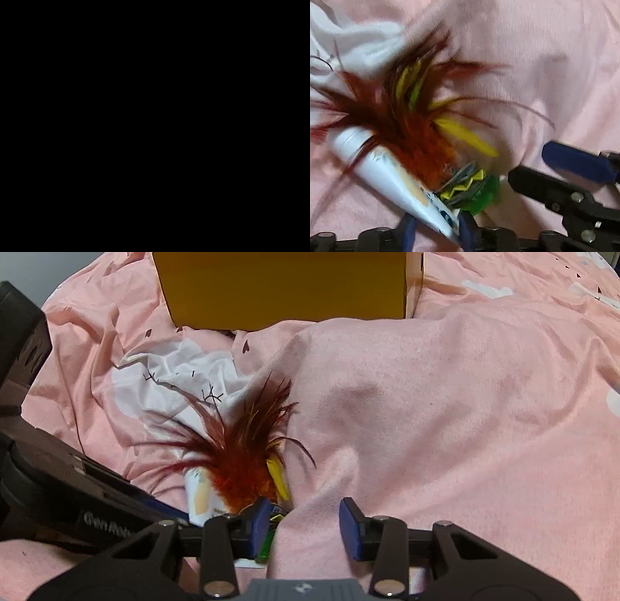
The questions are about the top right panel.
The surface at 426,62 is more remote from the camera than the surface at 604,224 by 6.9 cm.
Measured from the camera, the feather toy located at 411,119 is 16.4 cm away.
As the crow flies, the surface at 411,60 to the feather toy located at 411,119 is 4.0 cm.
